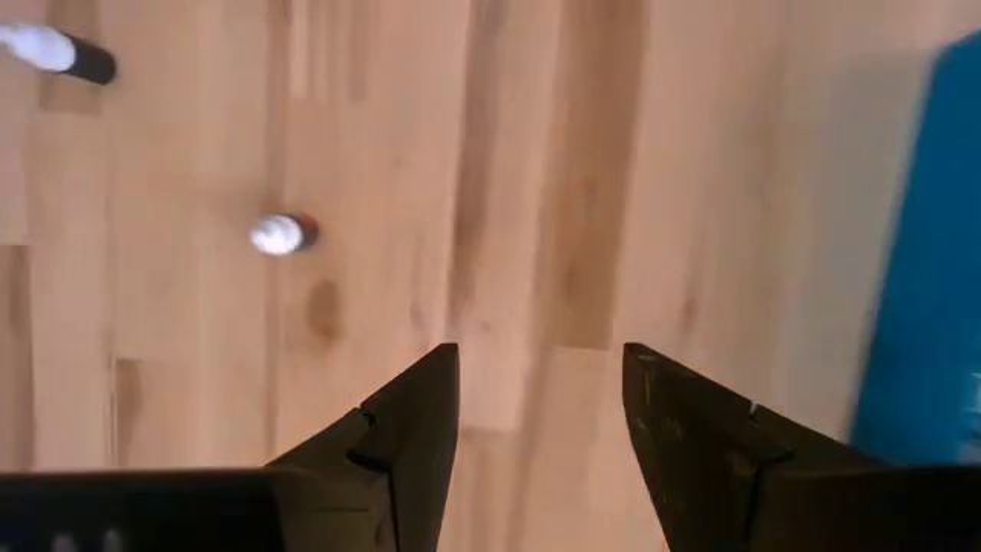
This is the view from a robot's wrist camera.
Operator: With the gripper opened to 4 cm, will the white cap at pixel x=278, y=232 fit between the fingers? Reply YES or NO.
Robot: YES
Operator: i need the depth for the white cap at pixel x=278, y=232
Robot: around 22.3 cm
